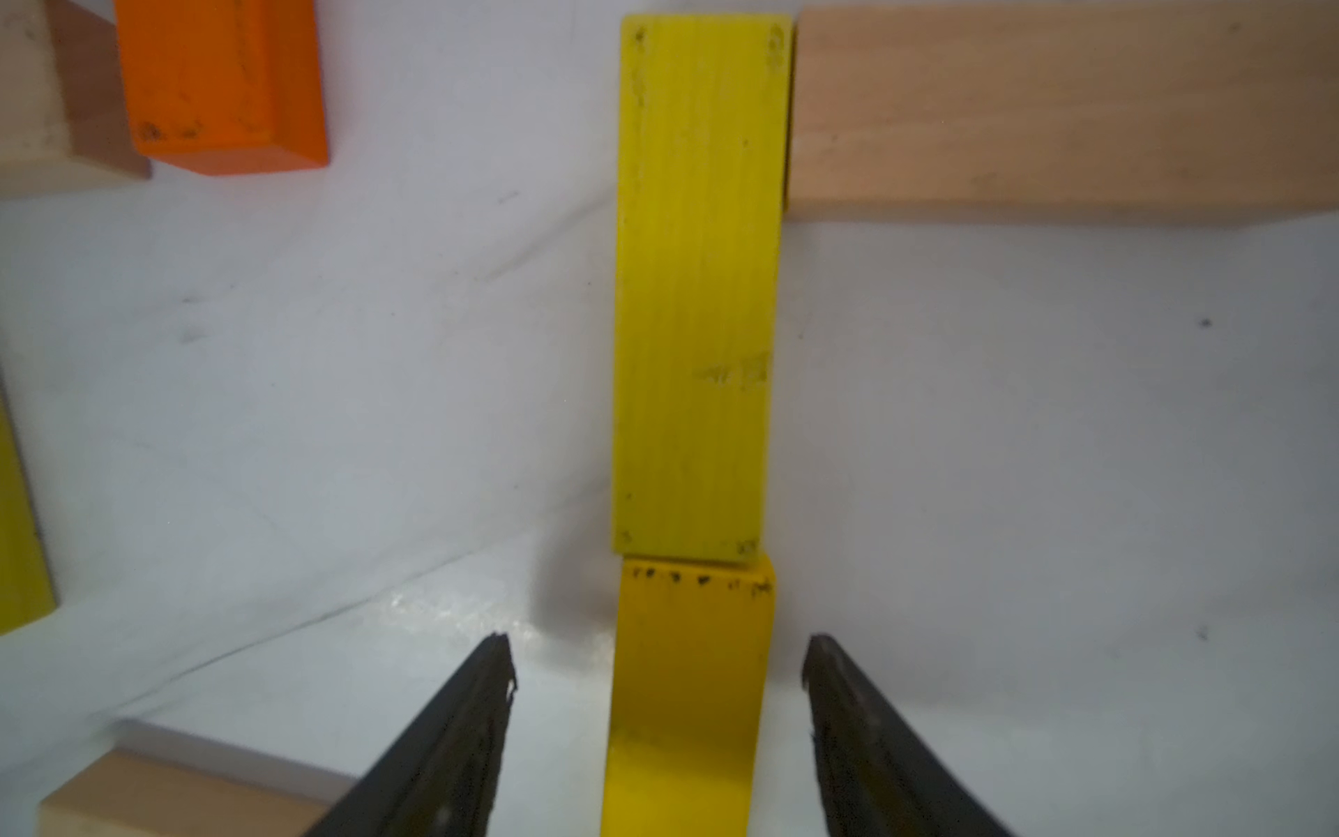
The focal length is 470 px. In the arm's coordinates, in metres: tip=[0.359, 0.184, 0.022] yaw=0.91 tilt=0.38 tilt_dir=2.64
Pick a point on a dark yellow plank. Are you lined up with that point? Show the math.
Dark yellow plank: at (689, 696)
Spot straight below the gripper: (657, 669)
Error right in the picture: about 0.006 m
Error up in the picture: about -0.001 m
Picture right, in the arm's axes = (cos(yaw), sin(yaw)) = (cos(0.91), sin(0.91)) = (0.614, 0.790)
Picture up, in the arm's axes = (-sin(yaw), cos(yaw)) = (-0.790, 0.614)
Move = error right * picture right + error up * picture up = 0.006 * (0.614, 0.790) + (-0.001) * (-0.790, 0.614) = (0.004, 0.004) m
Target = tip + move = (0.359, 0.184) + (0.004, 0.004) = (0.363, 0.188) m
Distance to move = sqrt(0.004^2 + 0.004^2) = 0.006 m
Lined up (within 0.02 m)? 0.006 < 0.02, so yes
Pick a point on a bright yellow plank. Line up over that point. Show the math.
Bright yellow plank: at (695, 289)
Spot straight below the gripper: (657, 669)
Error right in the picture: about 0.006 m
Error up in the picture: about 0.071 m
Picture right, in the arm's axes = (cos(yaw), sin(yaw)) = (cos(0.91), sin(0.91)) = (0.614, 0.790)
Picture up, in the arm's axes = (-sin(yaw), cos(yaw)) = (-0.790, 0.614)
Move = error right * picture right + error up * picture up = 0.006 * (0.614, 0.790) + 0.071 * (-0.790, 0.614) = (-0.052, 0.048) m
Target = tip + move = (0.359, 0.184) + (-0.052, 0.048) = (0.307, 0.232) m
Distance to move = sqrt((-0.052)^2 + 0.048^2) = 0.071 m
Lined up to begin with (within 0.02 m)? 0.071 >= 0.02, so no
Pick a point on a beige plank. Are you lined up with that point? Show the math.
Beige plank: at (1049, 107)
Spot straight below the gripper: (657, 669)
Error right in the picture: about 0.063 m
Error up in the picture: about 0.097 m
Picture right, in the arm's axes = (cos(yaw), sin(yaw)) = (cos(0.91), sin(0.91)) = (0.614, 0.790)
Picture up, in the arm's axes = (-sin(yaw), cos(yaw)) = (-0.790, 0.614)
Move = error right * picture right + error up * picture up = 0.063 * (0.614, 0.790) + 0.097 * (-0.790, 0.614) = (-0.038, 0.109) m
Target = tip + move = (0.359, 0.184) + (-0.038, 0.109) = (0.321, 0.293) m
Distance to move = sqrt((-0.038)^2 + 0.109^2) = 0.115 m
Lined up (within 0.02 m)? 0.115 >= 0.02, so no
